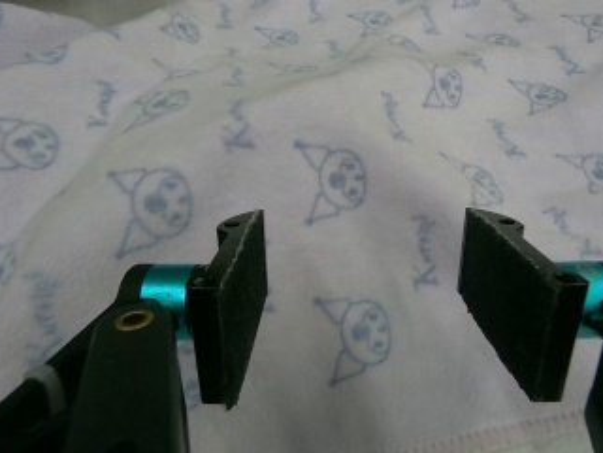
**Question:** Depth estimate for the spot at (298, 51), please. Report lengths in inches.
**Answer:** Roughly 9.6 inches

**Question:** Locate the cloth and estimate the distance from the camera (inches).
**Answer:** (394, 121), 7.4 inches

